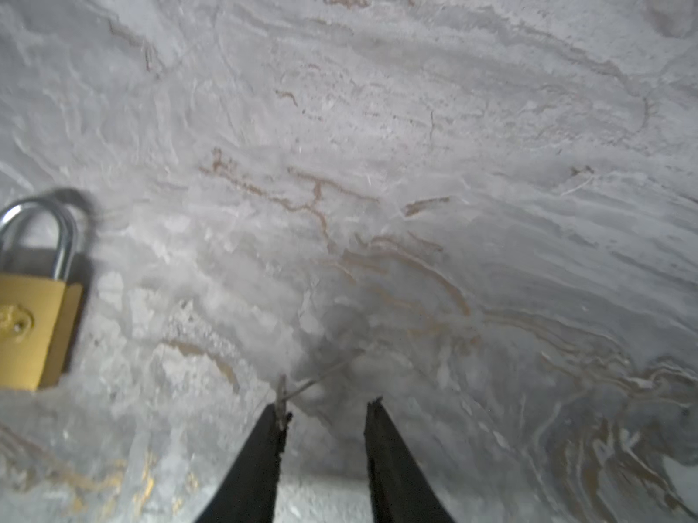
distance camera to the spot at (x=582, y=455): 5 in
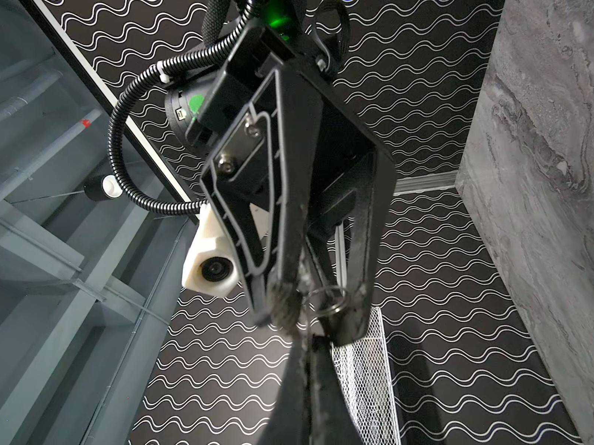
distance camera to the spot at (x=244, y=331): 29 in
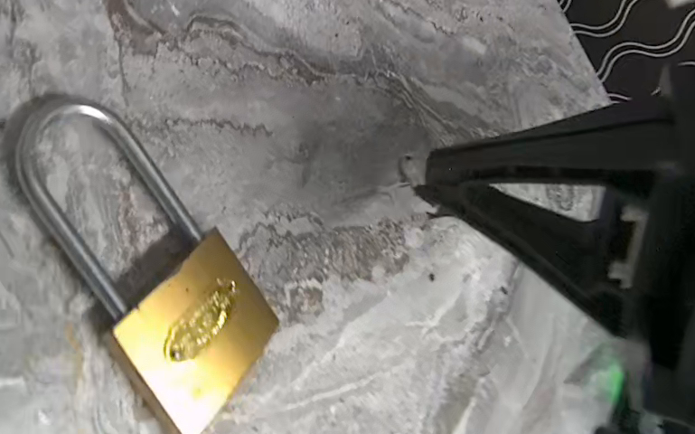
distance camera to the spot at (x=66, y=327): 8 in
